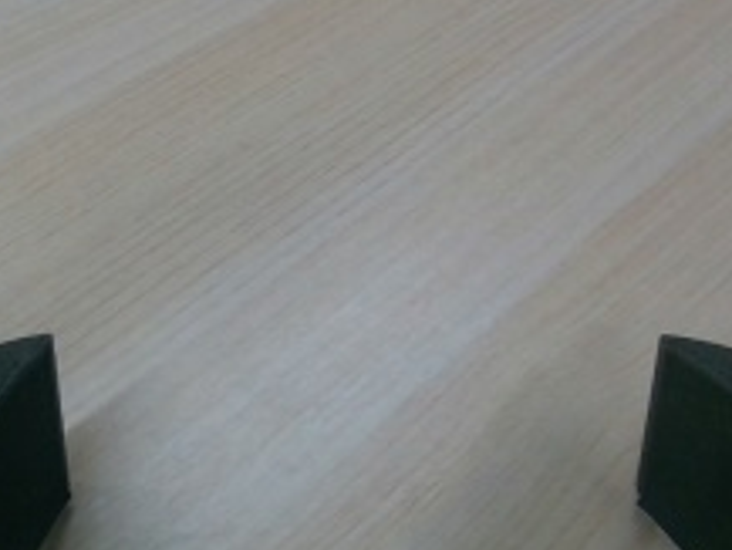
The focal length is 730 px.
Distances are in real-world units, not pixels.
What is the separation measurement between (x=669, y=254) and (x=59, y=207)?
10.5 cm

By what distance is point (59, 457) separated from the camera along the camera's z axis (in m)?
0.09

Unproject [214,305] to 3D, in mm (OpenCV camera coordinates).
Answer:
(-24, 5, 115)

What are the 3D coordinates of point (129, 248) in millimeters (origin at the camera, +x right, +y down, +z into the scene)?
(-39, -4, 118)

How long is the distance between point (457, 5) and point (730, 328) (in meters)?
0.09

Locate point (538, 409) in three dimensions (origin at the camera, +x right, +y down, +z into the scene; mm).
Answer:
(25, 20, 112)

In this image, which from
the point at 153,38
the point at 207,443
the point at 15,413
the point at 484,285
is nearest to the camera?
the point at 15,413

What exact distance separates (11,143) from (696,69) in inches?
5.35

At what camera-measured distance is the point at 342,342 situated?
0.11m

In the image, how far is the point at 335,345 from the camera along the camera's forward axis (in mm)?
113

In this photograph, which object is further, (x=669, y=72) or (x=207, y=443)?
(x=669, y=72)

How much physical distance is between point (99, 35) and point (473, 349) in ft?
0.32

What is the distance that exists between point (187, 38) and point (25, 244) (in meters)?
0.06

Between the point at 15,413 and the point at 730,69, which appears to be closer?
the point at 15,413

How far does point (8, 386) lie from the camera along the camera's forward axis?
70 mm

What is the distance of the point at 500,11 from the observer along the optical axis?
16.3 cm

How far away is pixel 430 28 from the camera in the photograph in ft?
0.52

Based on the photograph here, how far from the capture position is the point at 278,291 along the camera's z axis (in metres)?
0.12

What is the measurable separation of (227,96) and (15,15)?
0.163 ft

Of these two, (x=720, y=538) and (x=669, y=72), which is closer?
(x=720, y=538)

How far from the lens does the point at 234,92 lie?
0.14 m

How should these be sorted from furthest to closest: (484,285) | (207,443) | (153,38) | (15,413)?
(153,38) → (484,285) → (207,443) → (15,413)

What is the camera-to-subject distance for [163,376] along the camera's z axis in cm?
10.7
